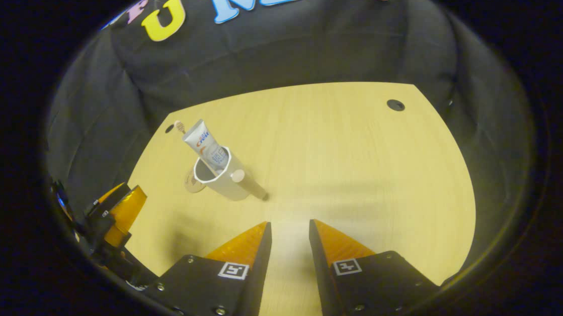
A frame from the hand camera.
**Question:** What is the distance between the surface at (329, 107) and the surface at (250, 156), measured point to point?
A: 26.3 centimeters B: 15.3 centimeters
**Answer:** A

**Question:** the surface at (352, 279) further than 2 centimeters from cam
A: No B: Yes
**Answer:** B

**Question:** the depth at the surface at (222, 136)?
A: 45.8 centimeters B: 25.4 centimeters
**Answer:** A

**Question:** hey which is further back, the surface at (250, 156) or the surface at (347, 214)
A: the surface at (347, 214) B: the surface at (250, 156)
**Answer:** B

